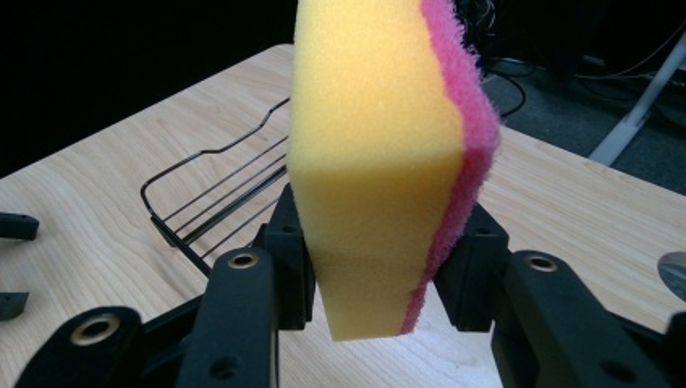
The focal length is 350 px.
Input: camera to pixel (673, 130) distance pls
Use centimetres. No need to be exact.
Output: Looks like 134cm.
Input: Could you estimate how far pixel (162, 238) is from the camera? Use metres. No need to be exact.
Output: The depth is 0.30m.
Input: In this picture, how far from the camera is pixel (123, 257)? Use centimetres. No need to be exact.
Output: Somewhere near 29cm.
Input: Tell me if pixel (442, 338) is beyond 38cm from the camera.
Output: No
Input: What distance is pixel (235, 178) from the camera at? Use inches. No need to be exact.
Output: It's 14in away.
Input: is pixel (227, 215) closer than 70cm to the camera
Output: Yes
